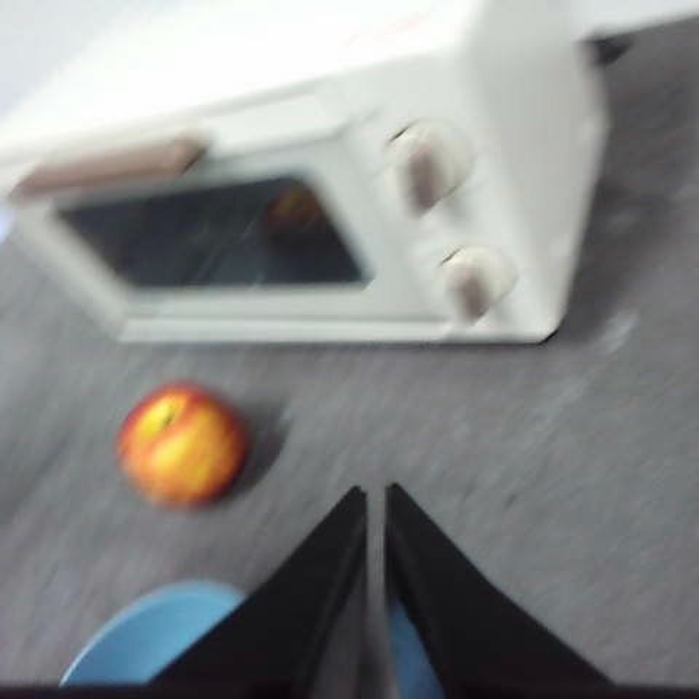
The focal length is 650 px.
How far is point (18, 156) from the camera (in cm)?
40.6
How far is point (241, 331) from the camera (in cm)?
48.3
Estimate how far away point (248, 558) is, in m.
0.376
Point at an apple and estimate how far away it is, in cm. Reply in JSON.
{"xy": [181, 437], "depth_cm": 37.9}
